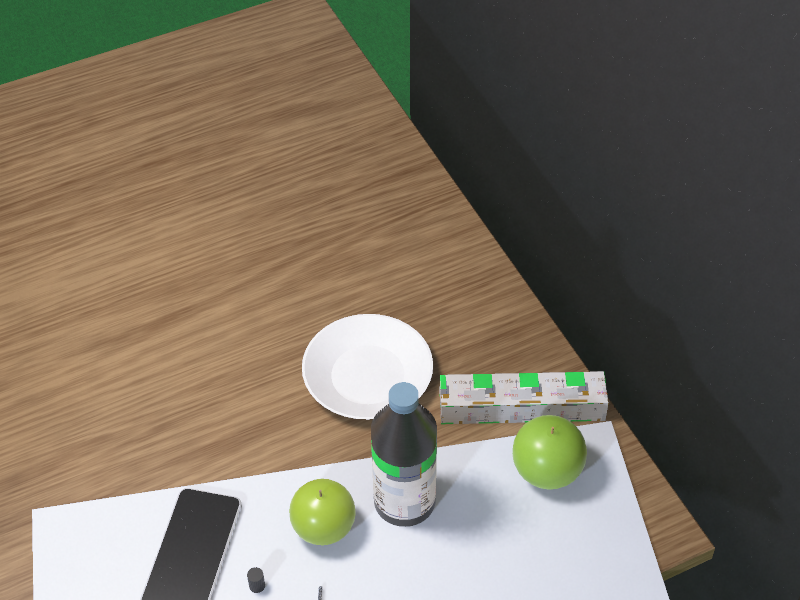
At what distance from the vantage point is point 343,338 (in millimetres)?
1705

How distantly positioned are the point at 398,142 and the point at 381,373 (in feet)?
1.280

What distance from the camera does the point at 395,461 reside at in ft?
4.769

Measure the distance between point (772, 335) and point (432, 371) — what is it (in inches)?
15.18

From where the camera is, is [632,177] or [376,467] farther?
[632,177]

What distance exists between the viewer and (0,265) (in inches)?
70.77

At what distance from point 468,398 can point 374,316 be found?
0.171m

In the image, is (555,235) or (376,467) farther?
(555,235)

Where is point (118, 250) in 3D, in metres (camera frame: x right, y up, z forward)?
(-0.357, 0.063, 1.812)

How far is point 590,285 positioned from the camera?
6.579 ft

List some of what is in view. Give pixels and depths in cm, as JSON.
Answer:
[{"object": "plate", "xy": [364, 363], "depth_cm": 169.0}, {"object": "cap", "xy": [256, 580], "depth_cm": 148.4}]

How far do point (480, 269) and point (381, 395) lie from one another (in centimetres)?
23.0

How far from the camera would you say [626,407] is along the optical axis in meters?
2.040

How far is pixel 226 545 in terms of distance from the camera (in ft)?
5.020

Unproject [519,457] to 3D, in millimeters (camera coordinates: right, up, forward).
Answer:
(129, -170, 1546)

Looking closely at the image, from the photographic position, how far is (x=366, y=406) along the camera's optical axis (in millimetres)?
1648

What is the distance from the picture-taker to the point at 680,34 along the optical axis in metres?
1.547

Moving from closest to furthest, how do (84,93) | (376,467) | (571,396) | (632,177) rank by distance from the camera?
(376,467), (571,396), (632,177), (84,93)
